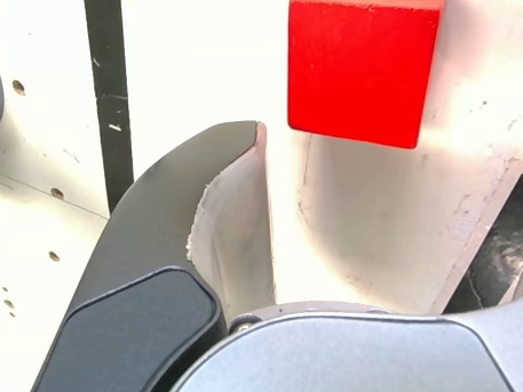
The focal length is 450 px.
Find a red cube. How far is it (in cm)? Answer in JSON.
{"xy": [363, 32], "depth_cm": 11.8}
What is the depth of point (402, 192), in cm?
18.5
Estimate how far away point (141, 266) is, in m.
0.076
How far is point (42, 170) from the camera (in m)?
0.272
